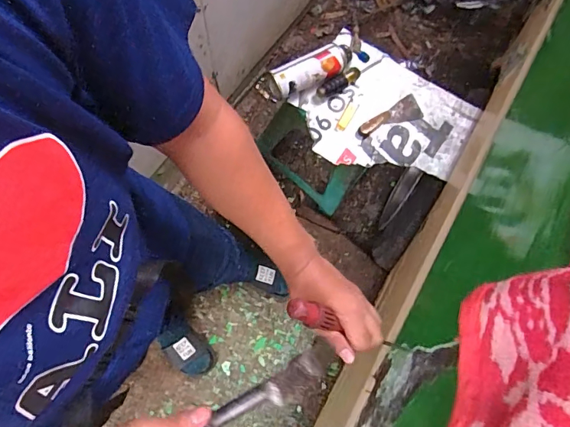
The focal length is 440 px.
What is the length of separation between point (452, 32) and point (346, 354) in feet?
4.192

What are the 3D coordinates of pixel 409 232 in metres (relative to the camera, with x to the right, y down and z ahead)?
(0.266, 0.038, 0.993)

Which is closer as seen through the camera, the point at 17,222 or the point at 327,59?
the point at 17,222

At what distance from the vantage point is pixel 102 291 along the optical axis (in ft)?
1.130

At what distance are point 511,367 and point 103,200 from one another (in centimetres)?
31.8

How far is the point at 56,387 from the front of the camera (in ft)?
1.019

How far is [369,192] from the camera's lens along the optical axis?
4.522 feet

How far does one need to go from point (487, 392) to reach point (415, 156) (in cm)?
65.8

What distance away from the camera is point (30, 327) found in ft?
0.908

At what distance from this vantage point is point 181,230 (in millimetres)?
615

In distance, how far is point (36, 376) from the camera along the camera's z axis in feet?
0.919

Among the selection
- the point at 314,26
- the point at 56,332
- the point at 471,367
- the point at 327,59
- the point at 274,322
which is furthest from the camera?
the point at 314,26

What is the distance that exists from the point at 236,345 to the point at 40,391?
3.402ft

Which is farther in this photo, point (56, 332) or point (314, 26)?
point (314, 26)

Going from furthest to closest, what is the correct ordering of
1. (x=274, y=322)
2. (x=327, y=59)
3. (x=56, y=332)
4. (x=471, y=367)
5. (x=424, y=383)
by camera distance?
(x=274, y=322), (x=327, y=59), (x=424, y=383), (x=471, y=367), (x=56, y=332)

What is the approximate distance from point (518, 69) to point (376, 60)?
26.9cm

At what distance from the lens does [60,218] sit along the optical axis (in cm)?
25.3

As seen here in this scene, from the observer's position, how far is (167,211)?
0.580 m

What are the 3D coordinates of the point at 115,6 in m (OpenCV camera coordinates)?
(-0.105, -0.128, 0.249)

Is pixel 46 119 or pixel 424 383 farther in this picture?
pixel 424 383

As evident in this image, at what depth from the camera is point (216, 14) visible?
3.141 feet

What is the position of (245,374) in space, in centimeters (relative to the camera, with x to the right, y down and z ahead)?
(-11.7, 45.4, 127.6)

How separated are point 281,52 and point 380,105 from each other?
0.627 m
